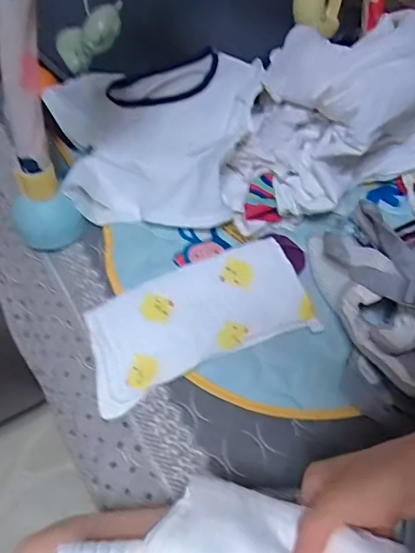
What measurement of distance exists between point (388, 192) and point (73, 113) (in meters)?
0.464

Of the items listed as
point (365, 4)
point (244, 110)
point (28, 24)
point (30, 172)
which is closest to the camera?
point (28, 24)

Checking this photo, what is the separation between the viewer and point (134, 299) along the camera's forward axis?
592mm

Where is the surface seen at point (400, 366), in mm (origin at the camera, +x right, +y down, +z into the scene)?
(204, 95, 514)

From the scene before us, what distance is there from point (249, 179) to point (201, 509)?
0.448 meters

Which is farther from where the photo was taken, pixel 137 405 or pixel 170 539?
pixel 137 405

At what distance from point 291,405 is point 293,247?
0.705 feet

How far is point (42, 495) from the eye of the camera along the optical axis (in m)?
0.894

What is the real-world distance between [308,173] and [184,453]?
0.379 meters

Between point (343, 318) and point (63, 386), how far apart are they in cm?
33.3

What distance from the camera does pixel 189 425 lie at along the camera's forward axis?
527 mm

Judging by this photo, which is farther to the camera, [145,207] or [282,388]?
[145,207]

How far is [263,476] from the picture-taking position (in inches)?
19.75

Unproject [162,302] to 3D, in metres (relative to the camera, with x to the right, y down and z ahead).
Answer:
(-0.053, 0.030, 0.582)

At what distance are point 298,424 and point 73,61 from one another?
46.2cm

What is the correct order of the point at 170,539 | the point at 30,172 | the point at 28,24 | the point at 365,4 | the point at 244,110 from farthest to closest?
the point at 365,4 > the point at 244,110 > the point at 30,172 > the point at 28,24 > the point at 170,539

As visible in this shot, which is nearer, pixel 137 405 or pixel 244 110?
pixel 137 405

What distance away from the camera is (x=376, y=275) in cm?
55.7

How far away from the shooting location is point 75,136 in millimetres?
739

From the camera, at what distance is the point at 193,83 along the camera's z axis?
2.330 ft

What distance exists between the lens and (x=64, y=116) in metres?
0.726

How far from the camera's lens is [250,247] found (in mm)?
620

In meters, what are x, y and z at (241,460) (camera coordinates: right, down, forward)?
(0.035, 0.191, 0.509)
